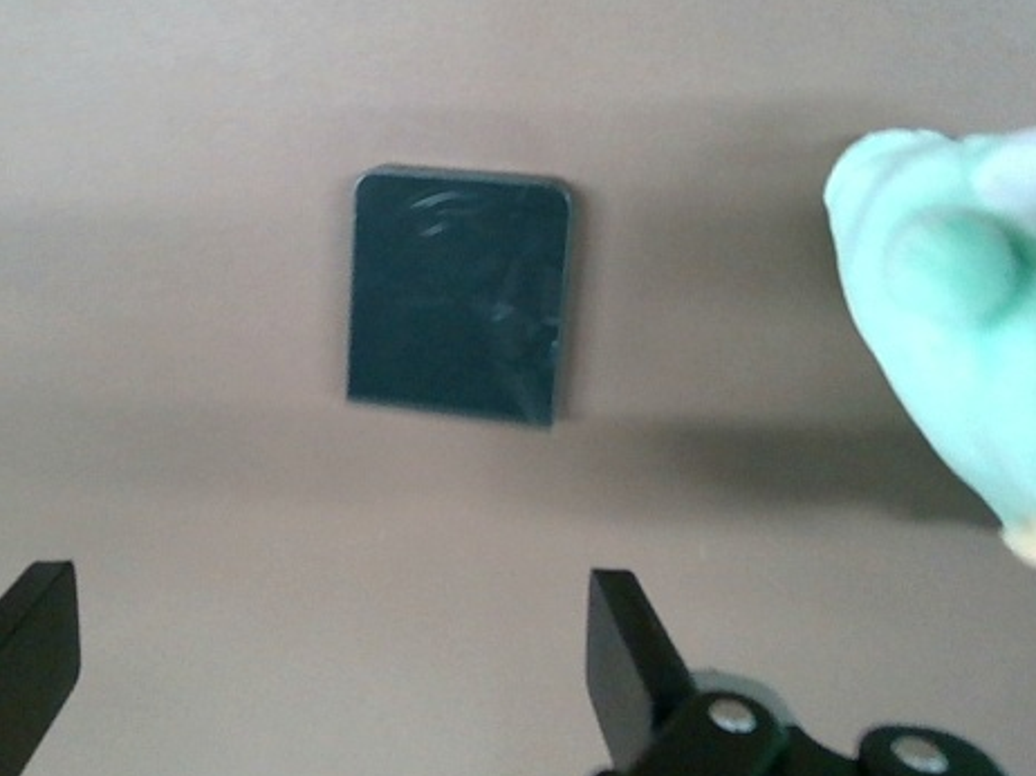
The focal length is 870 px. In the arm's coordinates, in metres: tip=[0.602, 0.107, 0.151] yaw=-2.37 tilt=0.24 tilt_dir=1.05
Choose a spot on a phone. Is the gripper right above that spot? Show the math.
Phone: at (460, 292)
Spot straight below the gripper: (458, 371)
Gap right in the picture ~ 0.001 m
Gap up in the picture ~ 0.028 m
Picture right, in the arm's axes = (cos(yaw), sin(yaw)) = (cos(-2.37), sin(-2.37)) = (-0.717, -0.697)
Picture up, in the arm's axes = (-sin(yaw), cos(yaw)) = (0.697, -0.717)
Move = gap right * picture right + gap up * picture up = 0.001 * (-0.717, -0.697) + 0.028 * (0.697, -0.717) = (0.019, -0.021) m
Target = tip + move = (0.602, 0.107) + (0.019, -0.021) = (0.621, 0.086) m
Length of the move = sqrt(0.019**2 + (-0.021)**2) = 0.028 m
Lined up (within 0.02 m)? 0.028 >= 0.02, so no
